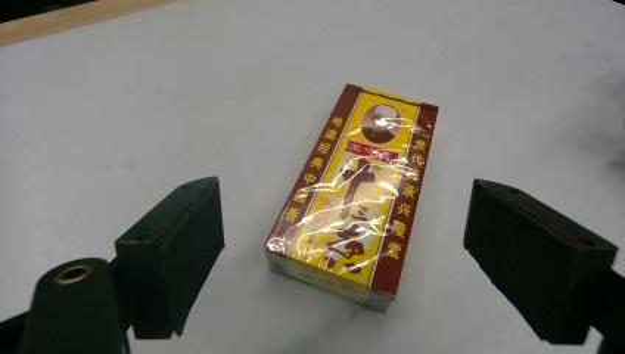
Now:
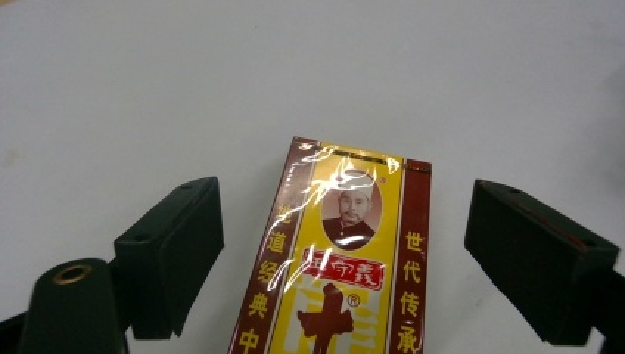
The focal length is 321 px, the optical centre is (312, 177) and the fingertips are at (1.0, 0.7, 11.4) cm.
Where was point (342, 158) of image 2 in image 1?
[377, 98]
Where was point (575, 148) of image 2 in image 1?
[558, 123]
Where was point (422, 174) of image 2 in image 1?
[431, 111]
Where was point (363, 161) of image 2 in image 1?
[391, 100]
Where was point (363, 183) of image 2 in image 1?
[389, 113]
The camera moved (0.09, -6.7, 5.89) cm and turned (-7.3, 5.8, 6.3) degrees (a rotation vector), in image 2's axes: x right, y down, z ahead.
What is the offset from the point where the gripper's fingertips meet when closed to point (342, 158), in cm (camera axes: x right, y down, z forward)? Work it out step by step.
In image 1: (377, 98)
Lens distortion: small
With the camera's turn undone = (377, 98) rotated by (7.3, -5.8, -6.3) degrees = (334, 49)
Parallax in y = 49 - 158 = -109 px
Pixels from centre = 49 - 177 = -128 px
Depth = (focal length * move down - pixels from centre * move ahead) / parallax = (321 * (-6.7) - (-128) * 5.89) / (-109) = (-2150.7 - (-753.92)) / (-109) = -1396.78 / (-109) = 12.8 cm
Right of the camera = (x - centre x) * depth / focal length = (342 - 312) * 12.8 / 321 = 1.2 cm
Down from the camera = (y - centre y) * depth / focal length = (158 - 177) * 12.8 / 321 = -0.8 cm
Offset = (right, down, depth) - fingertips = (1.2, -0.8, 12.8) - (1.0, 0.7, 11.4) = (0.2, -1.5, 1.4) cm
Would the fingertips close on that exact spot? no
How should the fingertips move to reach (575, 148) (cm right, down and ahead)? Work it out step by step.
In image 1: (558, 123)
Lens distortion: small
With the camera's turn undone = (558, 123) rotated by (7.3, -5.8, -6.3) degrees = (508, 61)
Parallax in y = 61 - 148 = -87 px
Pixels from centre = 61 - 177 = -116 px
Depth = (focal length * move down - pixels from centre * move ahead) / parallax = (321 * (-6.7) - (-116) * 5.89) / (-87) = (-2150.7 - (-683.24)) / (-87) = -1467.46 / (-87) = 16.9 cm
Right of the camera ~ 14.0 cm
Down from the camera ~ -1.6 cm
Offset = (right, down, depth) - fingertips = (14.0, -1.6, 16.9) - (1.0, 0.7, 11.4) = (13.0, -2.3, 5.5) cm
Would the fingertips close on that exact spot? no
